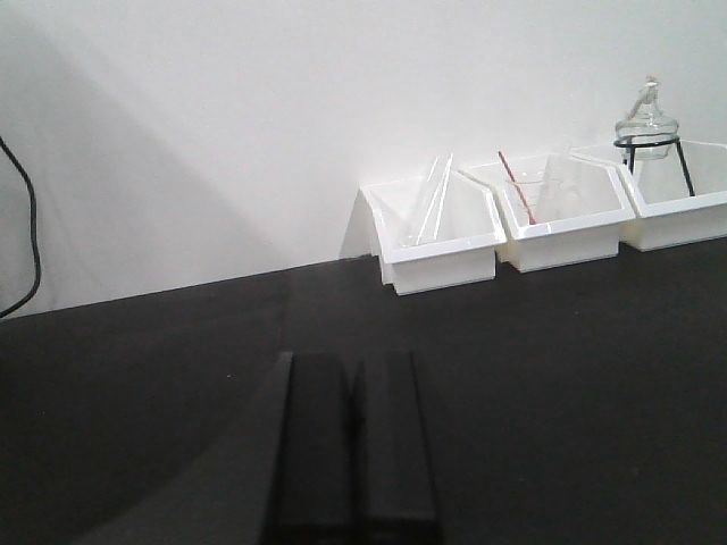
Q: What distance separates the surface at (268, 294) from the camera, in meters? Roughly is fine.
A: 0.79 meters
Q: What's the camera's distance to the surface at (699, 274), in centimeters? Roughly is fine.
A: 63 centimeters
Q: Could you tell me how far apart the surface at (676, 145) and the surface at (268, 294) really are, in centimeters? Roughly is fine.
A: 61 centimeters
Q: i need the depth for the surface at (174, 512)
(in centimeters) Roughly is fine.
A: 7 centimeters
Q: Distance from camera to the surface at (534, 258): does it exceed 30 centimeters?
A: Yep
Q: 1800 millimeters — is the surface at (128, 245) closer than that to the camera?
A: Yep
